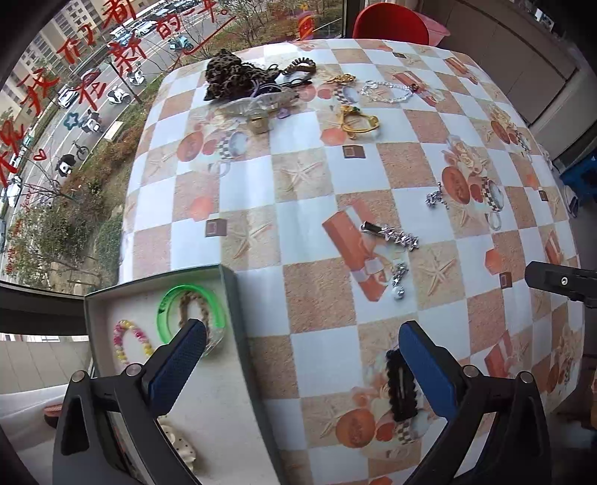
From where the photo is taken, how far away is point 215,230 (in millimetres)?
235

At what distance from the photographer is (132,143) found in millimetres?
1315

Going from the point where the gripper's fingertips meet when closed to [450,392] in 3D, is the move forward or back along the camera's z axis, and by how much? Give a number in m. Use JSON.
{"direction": "back", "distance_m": 0.077}

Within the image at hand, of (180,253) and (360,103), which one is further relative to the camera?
(360,103)

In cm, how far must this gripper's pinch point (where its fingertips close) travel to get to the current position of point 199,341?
5.9

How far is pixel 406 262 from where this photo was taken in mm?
216

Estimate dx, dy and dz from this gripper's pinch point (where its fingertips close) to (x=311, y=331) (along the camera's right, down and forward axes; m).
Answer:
(0.010, 0.037, 0.079)

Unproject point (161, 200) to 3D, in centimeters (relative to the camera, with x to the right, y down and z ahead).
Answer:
(-17.8, -6.9, 24.8)

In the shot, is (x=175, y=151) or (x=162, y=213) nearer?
(x=162, y=213)

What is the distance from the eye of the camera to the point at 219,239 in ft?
0.765

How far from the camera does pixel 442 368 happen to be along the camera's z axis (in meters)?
0.064

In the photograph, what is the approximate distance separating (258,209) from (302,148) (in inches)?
3.62

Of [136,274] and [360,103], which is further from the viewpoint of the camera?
[360,103]

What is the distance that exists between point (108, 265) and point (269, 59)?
165.9 centimetres

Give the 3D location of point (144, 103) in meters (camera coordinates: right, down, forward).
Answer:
(-1.419, -1.377, 1.378)

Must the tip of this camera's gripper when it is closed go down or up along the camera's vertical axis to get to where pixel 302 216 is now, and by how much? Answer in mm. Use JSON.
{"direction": "up", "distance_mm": 75}

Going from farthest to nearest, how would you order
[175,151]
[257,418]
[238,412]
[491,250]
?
[175,151] → [491,250] → [238,412] → [257,418]

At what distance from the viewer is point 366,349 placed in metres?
0.202

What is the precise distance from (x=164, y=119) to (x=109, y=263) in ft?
4.920

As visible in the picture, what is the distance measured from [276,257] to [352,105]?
0.769 feet

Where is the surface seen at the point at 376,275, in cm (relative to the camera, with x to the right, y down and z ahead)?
(7.4, 2.0, 21.6)

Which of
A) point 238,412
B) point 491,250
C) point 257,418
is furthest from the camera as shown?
point 491,250

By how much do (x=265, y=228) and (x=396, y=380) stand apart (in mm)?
204

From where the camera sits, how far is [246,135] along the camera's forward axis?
0.264m

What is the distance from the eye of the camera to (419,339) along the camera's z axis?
0.083 m

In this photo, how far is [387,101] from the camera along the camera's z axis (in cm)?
26.4

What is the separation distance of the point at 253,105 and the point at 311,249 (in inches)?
7.82
